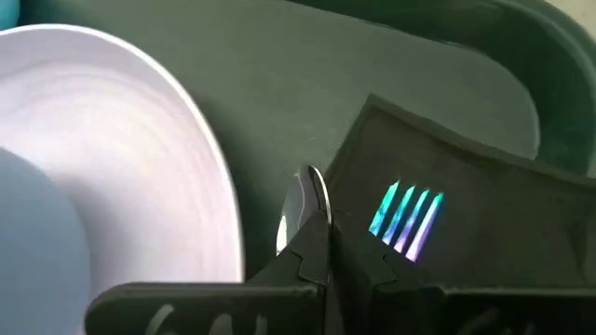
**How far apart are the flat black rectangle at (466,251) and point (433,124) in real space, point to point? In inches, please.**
Approx. 2.5 in

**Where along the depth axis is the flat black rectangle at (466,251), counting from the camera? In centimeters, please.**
Approx. 13.4 cm

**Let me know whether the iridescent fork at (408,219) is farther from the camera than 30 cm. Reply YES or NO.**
NO

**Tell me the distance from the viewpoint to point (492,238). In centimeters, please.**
Approx. 13.3 cm

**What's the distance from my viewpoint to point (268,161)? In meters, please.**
Approx. 0.169 m

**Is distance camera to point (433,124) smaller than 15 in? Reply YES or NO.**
YES

